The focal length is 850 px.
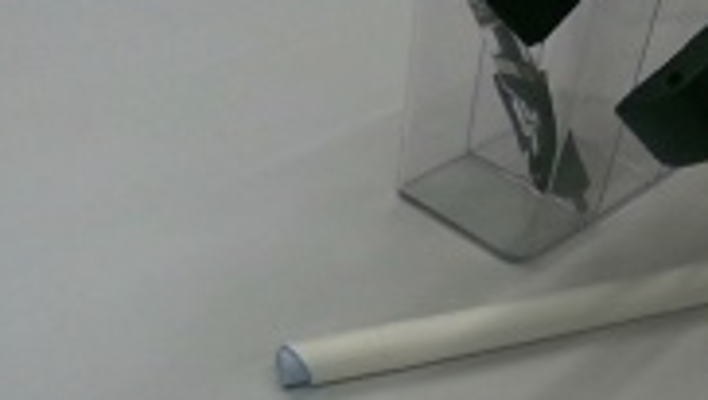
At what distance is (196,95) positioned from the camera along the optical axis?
37.1 centimetres

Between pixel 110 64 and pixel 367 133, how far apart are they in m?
0.133

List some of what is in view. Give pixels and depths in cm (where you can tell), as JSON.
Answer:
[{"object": "pen", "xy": [499, 328], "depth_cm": 24.3}, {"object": "clear holder", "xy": [519, 79]}]

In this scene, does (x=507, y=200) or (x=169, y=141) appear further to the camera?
(x=169, y=141)

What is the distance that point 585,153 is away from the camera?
0.272 m

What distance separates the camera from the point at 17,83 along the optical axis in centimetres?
37.1

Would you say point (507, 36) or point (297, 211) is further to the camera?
point (297, 211)

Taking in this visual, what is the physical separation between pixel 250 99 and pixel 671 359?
0.203 metres

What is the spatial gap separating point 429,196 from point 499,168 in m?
0.034

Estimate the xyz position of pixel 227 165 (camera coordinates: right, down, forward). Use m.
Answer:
(-0.049, -0.013, 0.323)

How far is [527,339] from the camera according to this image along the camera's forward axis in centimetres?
24.8

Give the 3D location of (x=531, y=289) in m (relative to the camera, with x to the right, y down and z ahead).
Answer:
(0.055, 0.029, 0.272)

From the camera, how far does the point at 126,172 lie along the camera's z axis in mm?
314

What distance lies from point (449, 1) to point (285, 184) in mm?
94

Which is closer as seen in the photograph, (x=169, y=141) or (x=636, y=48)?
(x=636, y=48)

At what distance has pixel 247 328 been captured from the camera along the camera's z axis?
0.814 ft

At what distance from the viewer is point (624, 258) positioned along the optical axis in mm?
289

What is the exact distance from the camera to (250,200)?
0.304 metres
